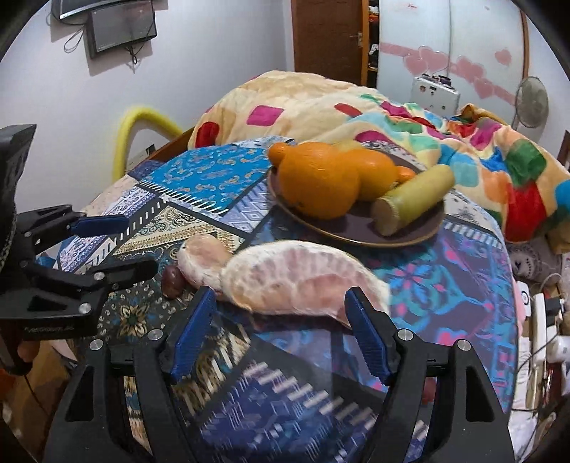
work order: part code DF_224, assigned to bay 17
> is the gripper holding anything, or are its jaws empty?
doesn't look like it's holding anything
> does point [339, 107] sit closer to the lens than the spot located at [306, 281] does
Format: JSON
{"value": false}
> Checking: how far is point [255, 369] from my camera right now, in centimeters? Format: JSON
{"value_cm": 11.4}
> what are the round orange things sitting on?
a dark round plate or tray
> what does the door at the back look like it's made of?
brown wood
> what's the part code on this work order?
the part code is DF_224.
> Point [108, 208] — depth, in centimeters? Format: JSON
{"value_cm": 25.2}
